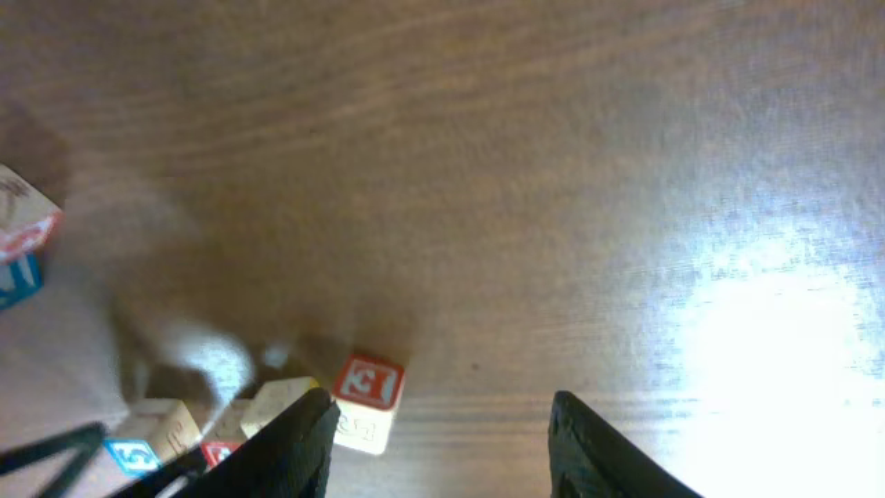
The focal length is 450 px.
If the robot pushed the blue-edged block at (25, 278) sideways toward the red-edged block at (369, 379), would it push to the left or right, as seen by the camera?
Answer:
right
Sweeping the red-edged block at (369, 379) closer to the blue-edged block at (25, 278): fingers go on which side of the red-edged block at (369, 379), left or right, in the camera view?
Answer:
right
